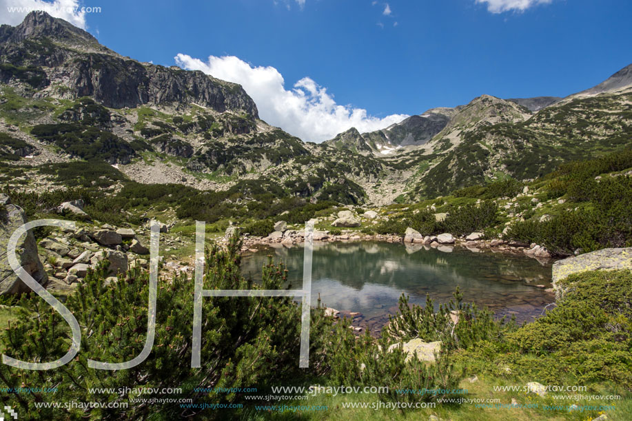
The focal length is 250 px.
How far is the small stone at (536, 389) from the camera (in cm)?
441.8
